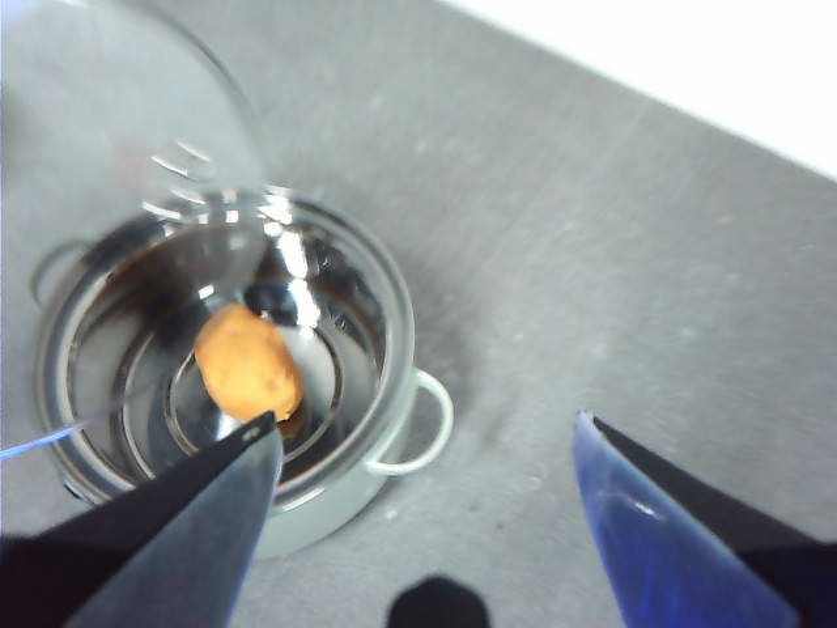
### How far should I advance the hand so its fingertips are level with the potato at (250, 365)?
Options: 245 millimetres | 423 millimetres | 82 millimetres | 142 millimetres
245 millimetres

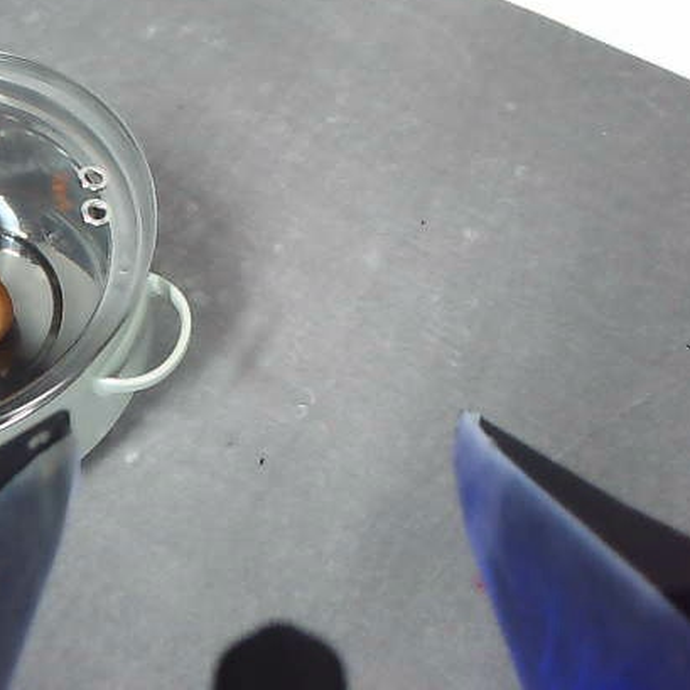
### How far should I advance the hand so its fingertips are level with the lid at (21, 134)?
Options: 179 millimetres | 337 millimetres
337 millimetres

